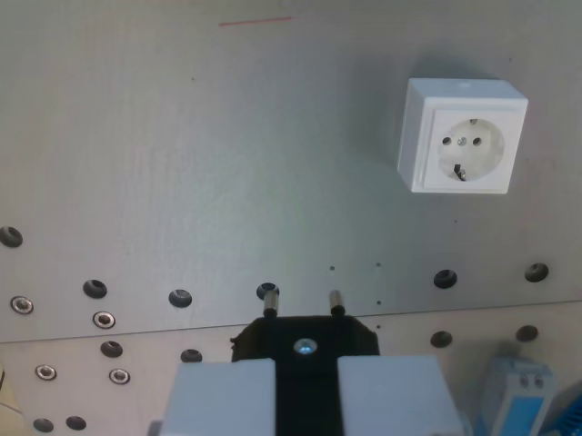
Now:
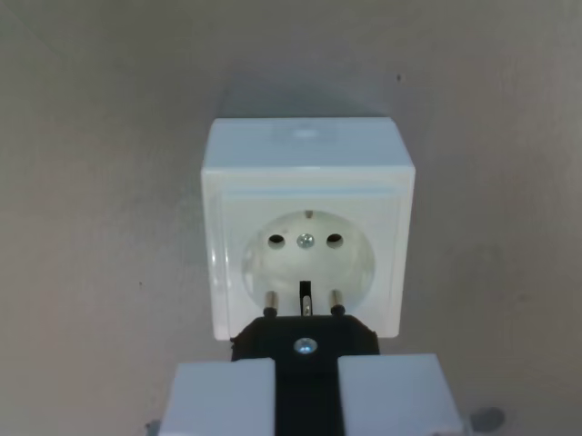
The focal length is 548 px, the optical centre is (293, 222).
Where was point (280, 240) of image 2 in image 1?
[448, 140]
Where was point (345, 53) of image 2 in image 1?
[482, 44]
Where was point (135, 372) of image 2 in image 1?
[333, 233]
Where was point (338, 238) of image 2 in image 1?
[479, 140]
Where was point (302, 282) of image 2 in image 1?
[456, 165]
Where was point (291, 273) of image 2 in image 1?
[451, 160]
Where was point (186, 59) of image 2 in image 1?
[398, 46]
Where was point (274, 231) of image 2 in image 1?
[447, 135]
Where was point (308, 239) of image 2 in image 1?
[463, 140]
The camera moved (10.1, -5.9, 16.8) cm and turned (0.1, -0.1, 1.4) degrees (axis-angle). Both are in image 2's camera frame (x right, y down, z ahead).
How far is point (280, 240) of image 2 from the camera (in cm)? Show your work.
Same point in image 1: (448, 140)
Lens distortion: small
Corrected for the turn = (448, 140) rotated by (-0.1, 0.1, -1.4) degrees = (447, 137)
Shift in x = 447 − 280 = 167 px
Pixels from centre = 447 − 293 = 154 px
Depth = (focal length × move right − pixels from centre × move ahead) / shift = (548 × 10.1 − 154 × 16.8) / 167 = (5534.8 − 2587.2) / 167 = 2947.6 / 167 = 17.7 cm
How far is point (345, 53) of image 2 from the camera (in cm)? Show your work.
Same point in image 1: (482, 44)
Lens distortion: small
Corrected for the turn = (482, 44) rotated by (-0.1, 0.1, -1.4) degrees = (479, 40)
Shift in x = 479 − 345 = 134 px
Pixels from centre = 479 − 293 = 186 px
Depth = (focal length × move right − pixels from centre × move ahead) / shift = (548 × 10.1 − 186 × 16.8) / 134 = (5534.8 − 3124.8) / 134 = 2410 / 134 = 18.0 cm
